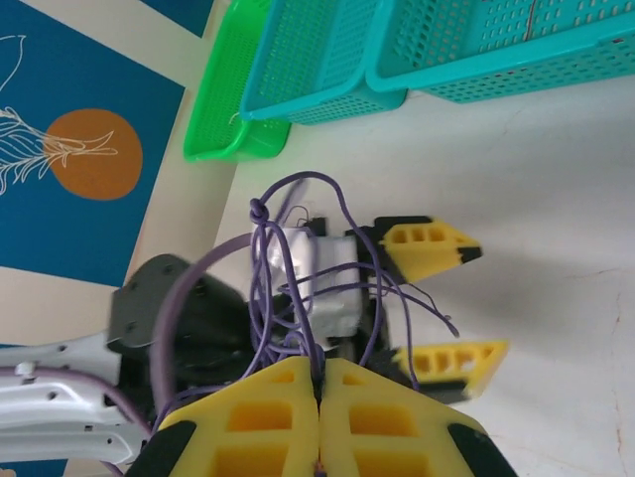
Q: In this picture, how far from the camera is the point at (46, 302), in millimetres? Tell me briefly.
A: The camera is separated from the point at (46, 302) by 656 mm.
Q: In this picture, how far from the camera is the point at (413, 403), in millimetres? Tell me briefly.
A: The camera is separated from the point at (413, 403) by 69 mm.
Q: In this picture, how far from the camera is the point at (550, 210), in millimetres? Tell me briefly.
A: The camera is separated from the point at (550, 210) by 317 mm.
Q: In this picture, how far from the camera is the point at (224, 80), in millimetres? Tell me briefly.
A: The camera is separated from the point at (224, 80) by 797 mm.
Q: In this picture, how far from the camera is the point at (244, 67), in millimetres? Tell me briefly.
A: The camera is separated from the point at (244, 67) by 816 mm.
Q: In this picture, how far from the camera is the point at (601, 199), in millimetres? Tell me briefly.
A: The camera is separated from the point at (601, 199) by 291 mm.
